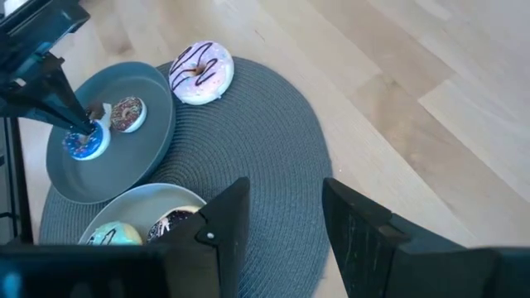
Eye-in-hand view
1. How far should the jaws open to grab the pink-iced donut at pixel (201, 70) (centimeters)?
8.1 centimeters
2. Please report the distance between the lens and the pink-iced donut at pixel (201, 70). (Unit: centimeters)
31.6 centimeters
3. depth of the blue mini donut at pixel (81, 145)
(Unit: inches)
11.8 inches
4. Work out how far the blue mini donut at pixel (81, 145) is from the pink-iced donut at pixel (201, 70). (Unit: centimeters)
16.0 centimeters
